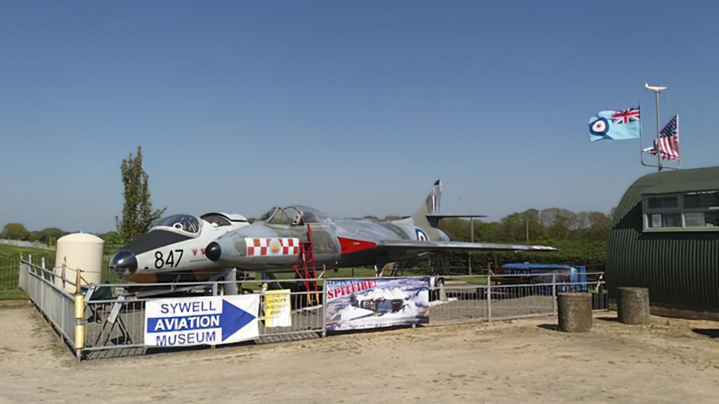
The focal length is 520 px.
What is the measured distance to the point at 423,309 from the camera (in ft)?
45.2

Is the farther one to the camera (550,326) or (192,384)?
(550,326)

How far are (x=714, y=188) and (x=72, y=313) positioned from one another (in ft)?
55.4

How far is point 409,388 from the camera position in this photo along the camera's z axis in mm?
7953

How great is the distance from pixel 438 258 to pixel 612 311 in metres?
8.10

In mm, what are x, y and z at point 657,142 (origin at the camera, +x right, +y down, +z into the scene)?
(11914, -2371, 20875)

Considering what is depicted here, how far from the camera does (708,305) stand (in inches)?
593

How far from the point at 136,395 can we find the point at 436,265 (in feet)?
57.8

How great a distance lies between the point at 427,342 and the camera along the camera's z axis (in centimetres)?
1184

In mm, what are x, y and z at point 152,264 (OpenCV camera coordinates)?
(-5369, 1615, 13562)

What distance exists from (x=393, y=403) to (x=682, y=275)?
41.6ft

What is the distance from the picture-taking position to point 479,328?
13.8 metres

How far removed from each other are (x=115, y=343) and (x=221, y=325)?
8.28 feet

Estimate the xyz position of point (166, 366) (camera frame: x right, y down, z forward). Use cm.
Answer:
(-354, 301, 958)

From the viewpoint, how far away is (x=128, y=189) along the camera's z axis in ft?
92.6

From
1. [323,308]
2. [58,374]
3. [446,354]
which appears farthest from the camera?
[323,308]

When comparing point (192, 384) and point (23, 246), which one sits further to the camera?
point (23, 246)

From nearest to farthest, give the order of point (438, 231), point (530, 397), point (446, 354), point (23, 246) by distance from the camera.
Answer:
point (530, 397) < point (446, 354) < point (438, 231) < point (23, 246)

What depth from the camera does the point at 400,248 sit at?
68.4 ft

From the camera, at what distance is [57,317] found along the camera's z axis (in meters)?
12.4

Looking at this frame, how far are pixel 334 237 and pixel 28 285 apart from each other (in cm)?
1253

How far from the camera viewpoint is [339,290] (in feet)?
41.9

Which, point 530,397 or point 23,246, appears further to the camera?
point 23,246
